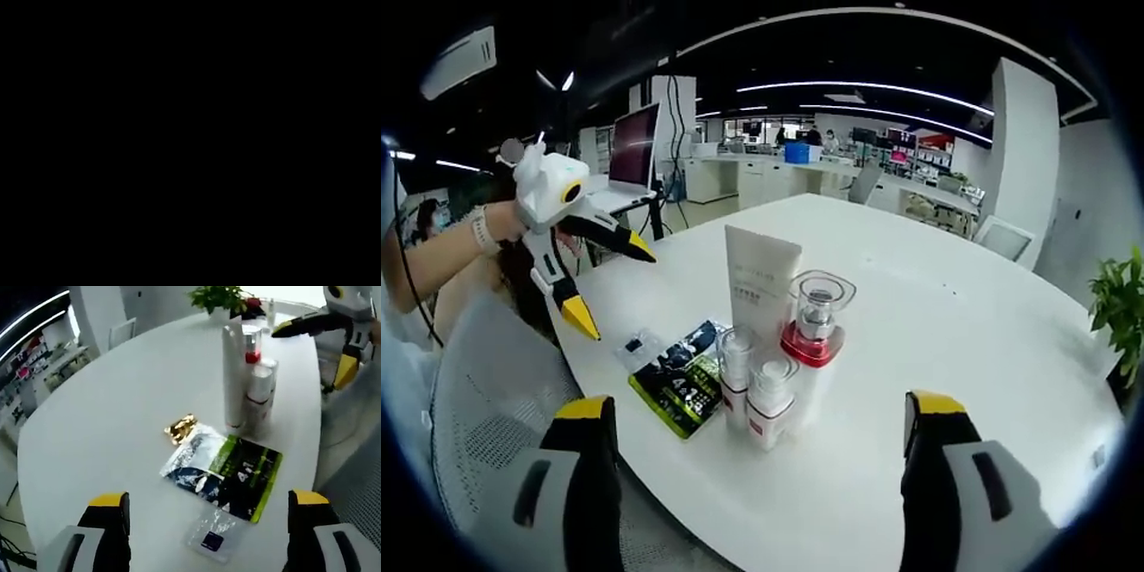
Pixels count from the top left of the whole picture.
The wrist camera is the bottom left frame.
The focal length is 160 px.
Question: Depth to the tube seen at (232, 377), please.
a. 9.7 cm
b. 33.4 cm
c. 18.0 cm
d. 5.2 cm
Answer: c

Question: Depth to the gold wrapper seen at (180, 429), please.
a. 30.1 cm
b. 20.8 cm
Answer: a

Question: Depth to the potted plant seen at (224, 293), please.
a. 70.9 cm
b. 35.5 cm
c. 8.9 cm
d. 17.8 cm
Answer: a

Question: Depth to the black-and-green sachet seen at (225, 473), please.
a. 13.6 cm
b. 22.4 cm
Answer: b

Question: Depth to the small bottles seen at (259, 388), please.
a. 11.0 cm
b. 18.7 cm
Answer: b

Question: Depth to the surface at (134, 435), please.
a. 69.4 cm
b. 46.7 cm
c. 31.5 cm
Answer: c

